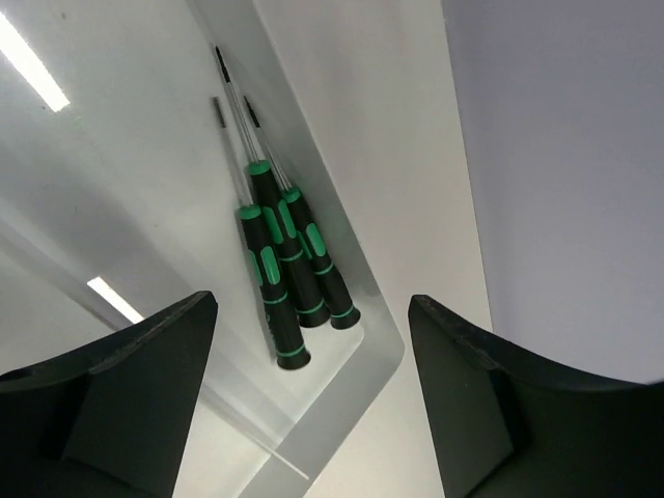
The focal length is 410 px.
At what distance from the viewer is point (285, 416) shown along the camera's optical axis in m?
0.258

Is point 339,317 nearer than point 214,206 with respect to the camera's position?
No

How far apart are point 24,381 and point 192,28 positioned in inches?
5.27

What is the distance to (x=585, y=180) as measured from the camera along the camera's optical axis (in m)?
0.298

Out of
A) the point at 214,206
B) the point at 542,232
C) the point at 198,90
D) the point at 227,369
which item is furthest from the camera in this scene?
the point at 542,232

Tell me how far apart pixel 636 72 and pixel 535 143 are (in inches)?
3.16

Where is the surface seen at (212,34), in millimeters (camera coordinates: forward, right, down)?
(155, -45, -85)

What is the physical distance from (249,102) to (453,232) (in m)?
0.229

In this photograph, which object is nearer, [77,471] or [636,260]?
[77,471]

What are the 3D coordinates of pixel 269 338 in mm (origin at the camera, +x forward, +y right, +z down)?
(227, -33, 46)

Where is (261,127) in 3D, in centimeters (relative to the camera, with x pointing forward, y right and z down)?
(18.1, -3.0, -5.8)

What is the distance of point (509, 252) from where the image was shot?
1.356ft

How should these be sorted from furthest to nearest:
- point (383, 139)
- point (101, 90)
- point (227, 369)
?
point (383, 139)
point (227, 369)
point (101, 90)

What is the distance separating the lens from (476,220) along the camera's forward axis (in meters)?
0.384

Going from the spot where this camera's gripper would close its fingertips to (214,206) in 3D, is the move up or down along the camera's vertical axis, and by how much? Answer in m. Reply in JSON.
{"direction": "up", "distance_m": 0.038}

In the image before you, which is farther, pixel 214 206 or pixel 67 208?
pixel 214 206

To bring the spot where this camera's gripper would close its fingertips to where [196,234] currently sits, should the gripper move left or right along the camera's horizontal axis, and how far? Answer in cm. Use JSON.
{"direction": "left", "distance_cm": 5.2}

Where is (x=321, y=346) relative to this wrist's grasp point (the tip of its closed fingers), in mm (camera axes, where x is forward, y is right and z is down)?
(112, 1, 41)

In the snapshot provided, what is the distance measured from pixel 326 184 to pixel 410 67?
110 millimetres

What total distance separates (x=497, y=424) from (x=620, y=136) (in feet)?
0.868

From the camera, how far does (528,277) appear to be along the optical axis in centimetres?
42.2

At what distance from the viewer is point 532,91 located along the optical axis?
27.7 cm

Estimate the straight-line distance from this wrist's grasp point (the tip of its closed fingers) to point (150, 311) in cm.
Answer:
7.4

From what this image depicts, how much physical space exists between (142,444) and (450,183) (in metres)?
0.286

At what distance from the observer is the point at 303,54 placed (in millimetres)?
189

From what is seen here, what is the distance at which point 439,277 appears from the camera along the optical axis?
35.3 cm

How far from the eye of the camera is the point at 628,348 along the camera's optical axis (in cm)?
39.7
